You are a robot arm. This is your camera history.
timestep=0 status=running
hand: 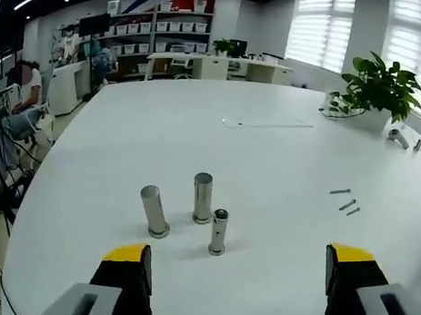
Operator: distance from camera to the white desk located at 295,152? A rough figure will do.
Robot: about 39 cm
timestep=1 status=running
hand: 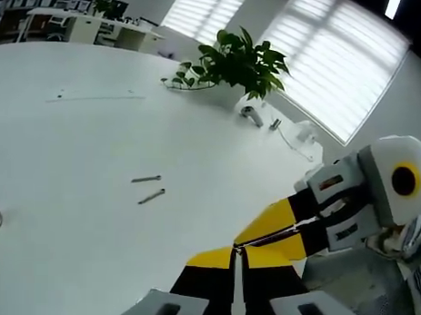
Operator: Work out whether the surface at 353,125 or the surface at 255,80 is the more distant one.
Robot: the surface at 353,125
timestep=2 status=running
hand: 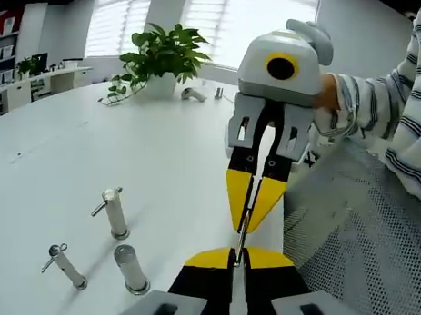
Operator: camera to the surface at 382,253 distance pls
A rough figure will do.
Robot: about 13 cm
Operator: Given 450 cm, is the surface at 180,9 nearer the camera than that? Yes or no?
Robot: yes
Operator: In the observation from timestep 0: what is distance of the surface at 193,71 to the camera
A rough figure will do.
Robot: about 341 cm
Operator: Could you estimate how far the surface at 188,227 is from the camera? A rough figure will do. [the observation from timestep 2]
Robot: about 25 cm
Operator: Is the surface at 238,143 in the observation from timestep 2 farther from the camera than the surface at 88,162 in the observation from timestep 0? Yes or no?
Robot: no
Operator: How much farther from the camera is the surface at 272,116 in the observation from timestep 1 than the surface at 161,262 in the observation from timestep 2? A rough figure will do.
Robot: 111 cm
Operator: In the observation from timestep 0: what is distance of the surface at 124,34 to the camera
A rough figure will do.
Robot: about 376 cm
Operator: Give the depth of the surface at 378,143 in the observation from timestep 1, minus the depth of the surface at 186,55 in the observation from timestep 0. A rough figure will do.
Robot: -269 cm
